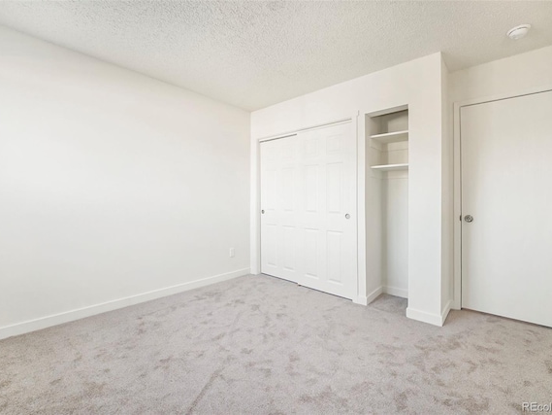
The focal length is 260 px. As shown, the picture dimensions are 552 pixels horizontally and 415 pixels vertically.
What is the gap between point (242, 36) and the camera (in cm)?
223

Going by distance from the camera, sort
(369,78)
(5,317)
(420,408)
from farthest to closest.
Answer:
(369,78) > (5,317) > (420,408)

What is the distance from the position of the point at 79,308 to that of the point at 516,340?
3.91 metres

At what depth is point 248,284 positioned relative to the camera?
358 cm

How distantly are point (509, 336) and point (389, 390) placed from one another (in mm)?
1433

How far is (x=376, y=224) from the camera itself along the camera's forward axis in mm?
3154

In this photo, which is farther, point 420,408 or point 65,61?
point 65,61

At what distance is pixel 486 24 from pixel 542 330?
8.61ft

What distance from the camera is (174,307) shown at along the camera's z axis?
2808 mm

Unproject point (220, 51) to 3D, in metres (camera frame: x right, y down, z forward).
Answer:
(-0.52, -1.46, 2.44)

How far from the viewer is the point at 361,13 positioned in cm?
195

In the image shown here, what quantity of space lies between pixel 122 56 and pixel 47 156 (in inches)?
46.6

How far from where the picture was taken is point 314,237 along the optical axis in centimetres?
343

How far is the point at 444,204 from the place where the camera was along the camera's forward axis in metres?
2.55

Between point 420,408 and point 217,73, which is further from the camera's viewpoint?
point 217,73

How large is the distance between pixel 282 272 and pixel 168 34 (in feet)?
10.0

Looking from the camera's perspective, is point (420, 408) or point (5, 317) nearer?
point (420, 408)

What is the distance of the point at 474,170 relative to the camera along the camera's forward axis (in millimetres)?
2714

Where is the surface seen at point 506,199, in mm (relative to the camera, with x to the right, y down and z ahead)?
(2252, -76, 2565)

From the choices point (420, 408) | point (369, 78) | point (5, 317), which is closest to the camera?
point (420, 408)

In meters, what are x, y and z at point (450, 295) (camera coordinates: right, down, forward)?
(1.86, 0.94, 2.80)

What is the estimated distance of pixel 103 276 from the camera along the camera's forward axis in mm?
2686

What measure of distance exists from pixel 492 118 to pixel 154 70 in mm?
3526
